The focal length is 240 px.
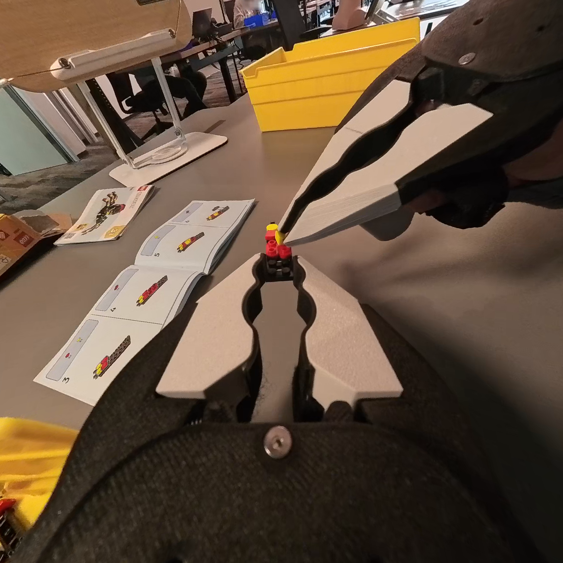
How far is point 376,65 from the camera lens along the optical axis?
35.2cm

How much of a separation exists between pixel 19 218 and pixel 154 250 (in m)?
0.201

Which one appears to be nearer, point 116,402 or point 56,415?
point 116,402

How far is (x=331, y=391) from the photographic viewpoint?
0.222 feet

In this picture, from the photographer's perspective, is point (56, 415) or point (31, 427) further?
point (56, 415)

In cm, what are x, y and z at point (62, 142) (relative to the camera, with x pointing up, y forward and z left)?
(183.0, 310.1, 287.4)

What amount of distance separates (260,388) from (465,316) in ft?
0.505

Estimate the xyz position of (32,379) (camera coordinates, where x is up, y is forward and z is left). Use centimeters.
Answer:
(-8.3, 20.1, 21.2)

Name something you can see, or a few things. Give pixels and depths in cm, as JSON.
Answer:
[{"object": "small brick build", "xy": [279, 257], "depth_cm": 14.5}, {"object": "grey worktop", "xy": [426, 304], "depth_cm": 18.0}]

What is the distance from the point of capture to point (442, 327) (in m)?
0.168

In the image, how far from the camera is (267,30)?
9.844ft

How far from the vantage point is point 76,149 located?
131.17 inches

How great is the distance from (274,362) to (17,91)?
455.3 cm

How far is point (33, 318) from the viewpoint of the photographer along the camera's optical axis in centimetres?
25.1

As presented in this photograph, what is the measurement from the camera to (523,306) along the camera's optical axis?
0.546 ft

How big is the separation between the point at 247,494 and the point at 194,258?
0.775 feet

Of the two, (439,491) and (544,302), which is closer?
(439,491)

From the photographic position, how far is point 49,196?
2.590 m
